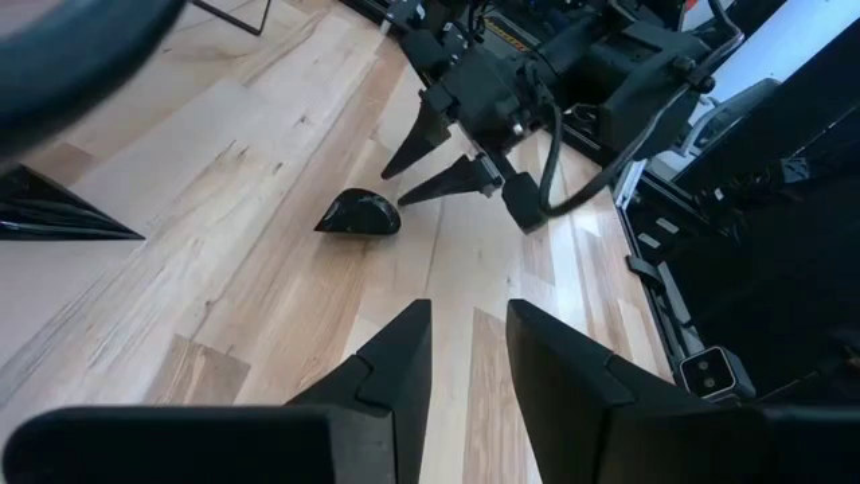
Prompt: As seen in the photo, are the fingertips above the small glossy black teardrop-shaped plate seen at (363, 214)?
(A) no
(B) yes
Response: A

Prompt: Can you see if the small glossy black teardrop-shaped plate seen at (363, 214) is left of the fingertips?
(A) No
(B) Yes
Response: B

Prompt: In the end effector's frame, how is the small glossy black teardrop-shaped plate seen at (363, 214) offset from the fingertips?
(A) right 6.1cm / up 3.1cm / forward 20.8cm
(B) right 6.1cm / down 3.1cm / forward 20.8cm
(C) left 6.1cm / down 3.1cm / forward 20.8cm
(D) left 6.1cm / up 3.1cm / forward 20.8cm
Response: C

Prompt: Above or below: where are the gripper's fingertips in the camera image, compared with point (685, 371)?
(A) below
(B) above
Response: B

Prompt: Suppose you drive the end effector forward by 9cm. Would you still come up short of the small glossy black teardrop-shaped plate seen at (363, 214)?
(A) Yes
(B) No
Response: A

